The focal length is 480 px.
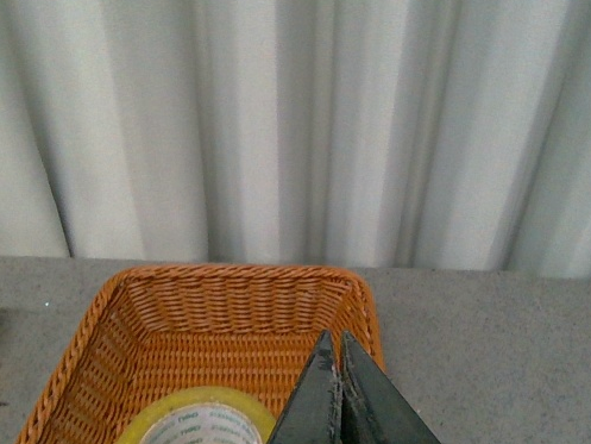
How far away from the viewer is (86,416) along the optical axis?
1.135ft

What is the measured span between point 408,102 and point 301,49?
0.119m

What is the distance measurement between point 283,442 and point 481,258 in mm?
551

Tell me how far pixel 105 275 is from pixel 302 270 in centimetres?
25.5

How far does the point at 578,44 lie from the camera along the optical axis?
475 millimetres

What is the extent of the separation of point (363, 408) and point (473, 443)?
35.5 centimetres

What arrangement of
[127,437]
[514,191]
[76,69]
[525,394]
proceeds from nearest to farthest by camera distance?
[127,437]
[525,394]
[76,69]
[514,191]

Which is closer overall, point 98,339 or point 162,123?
point 98,339

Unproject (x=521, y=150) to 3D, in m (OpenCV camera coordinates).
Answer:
(0.231, -0.073, 0.489)

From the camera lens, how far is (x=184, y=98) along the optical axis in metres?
0.482

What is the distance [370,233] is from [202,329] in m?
0.224

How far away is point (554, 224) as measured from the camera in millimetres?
558

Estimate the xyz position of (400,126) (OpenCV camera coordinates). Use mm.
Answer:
(107, -97, 490)

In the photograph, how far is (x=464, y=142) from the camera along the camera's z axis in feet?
1.681

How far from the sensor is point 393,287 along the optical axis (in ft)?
1.802

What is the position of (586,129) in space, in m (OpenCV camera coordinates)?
(0.304, -0.097, 0.500)

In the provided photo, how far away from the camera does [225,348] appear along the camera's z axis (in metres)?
0.435

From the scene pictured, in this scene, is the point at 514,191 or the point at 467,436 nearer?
the point at 467,436

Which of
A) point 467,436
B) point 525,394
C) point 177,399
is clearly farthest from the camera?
point 525,394

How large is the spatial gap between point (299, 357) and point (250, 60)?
284mm

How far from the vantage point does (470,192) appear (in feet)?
1.740

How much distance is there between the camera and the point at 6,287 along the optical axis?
1.741ft

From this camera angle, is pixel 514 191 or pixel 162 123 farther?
pixel 514 191
